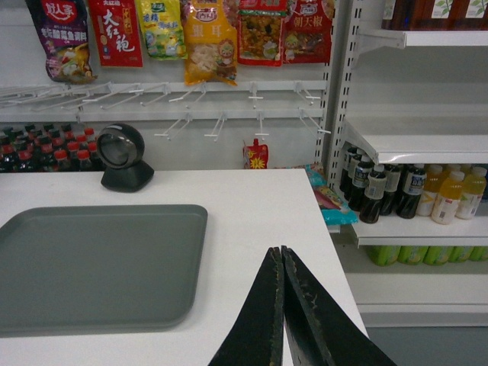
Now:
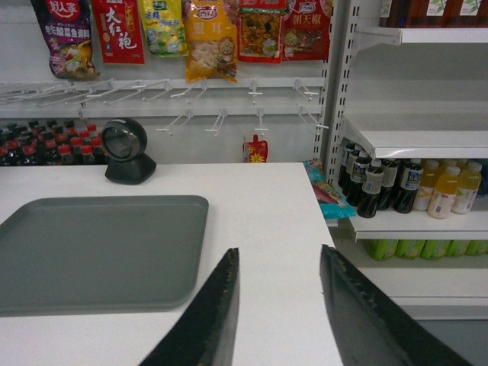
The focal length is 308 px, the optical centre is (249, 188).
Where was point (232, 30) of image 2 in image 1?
[232, 32]
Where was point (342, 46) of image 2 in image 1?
[344, 49]
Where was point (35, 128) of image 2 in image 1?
[31, 132]
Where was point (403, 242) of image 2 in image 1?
[406, 247]
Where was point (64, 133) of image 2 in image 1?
[61, 137]
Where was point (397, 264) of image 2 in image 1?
[400, 270]
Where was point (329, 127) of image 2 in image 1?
[331, 132]
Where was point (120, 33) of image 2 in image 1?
[117, 35]
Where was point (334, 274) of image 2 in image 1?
on the gripper
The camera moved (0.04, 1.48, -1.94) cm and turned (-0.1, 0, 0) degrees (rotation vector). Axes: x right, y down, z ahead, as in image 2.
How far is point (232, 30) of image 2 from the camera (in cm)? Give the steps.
In image 1: (232, 32)
Lens distortion: small
Corrected for the turn = (232, 32) rotated by (0.1, 0, 0) degrees = (232, 31)
Disparity in y = 31 - 30 = 1 px, too small to triangulate
Depth by eye ≈ 95.4 cm
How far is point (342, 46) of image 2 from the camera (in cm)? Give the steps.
In image 1: (344, 49)
Lens distortion: small
Corrected for the turn = (344, 49) rotated by (0.1, 0, 0) degrees = (344, 48)
Disparity in x = 344 - 342 = 2 px, too small to triangulate
Depth by eye ≈ 105.1 cm
